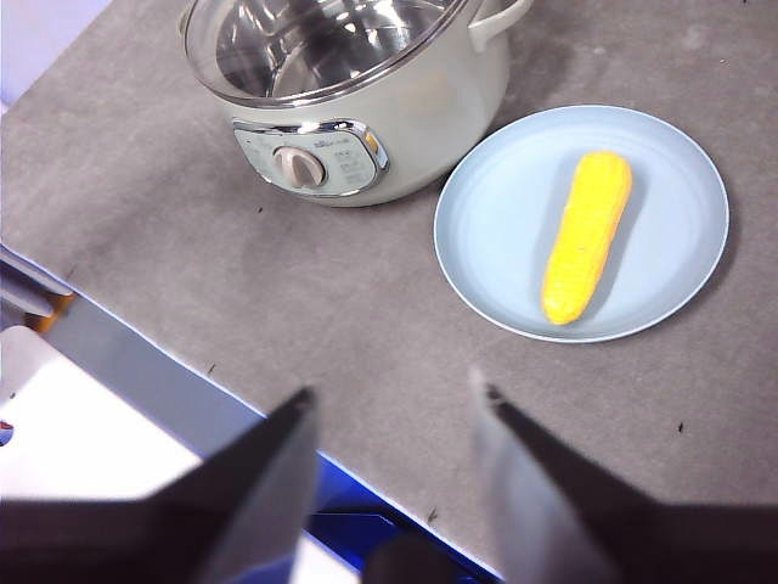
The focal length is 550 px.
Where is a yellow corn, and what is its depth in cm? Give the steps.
Location: (601, 187)
Edge pixels: (559, 324), (611, 152)
Size in pixels = sqrt((611 - 559)^2 + (324 - 152)^2) = 180 px
Real size ≈ 12.9 cm
Distance = focal length * real size / size in pixels = 550 * 12.9 / 180 = 39.4 cm
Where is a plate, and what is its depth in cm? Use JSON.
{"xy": [501, 206], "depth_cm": 43.7}
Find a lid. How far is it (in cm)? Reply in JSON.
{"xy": [263, 54], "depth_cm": 48.4}
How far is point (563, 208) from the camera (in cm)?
41.9
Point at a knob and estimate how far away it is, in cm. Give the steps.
Location: (298, 164)
Edge pixels: (286, 146), (313, 186)
Size in pixels = sqrt((313 - 286)^2 + (186 - 146)^2) = 48 px
Real size ≈ 3.6 cm
Distance = focal length * real size / size in pixels = 550 * 3.6 / 48 = 41.2 cm
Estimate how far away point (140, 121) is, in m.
0.637
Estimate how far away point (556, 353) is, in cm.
37.5
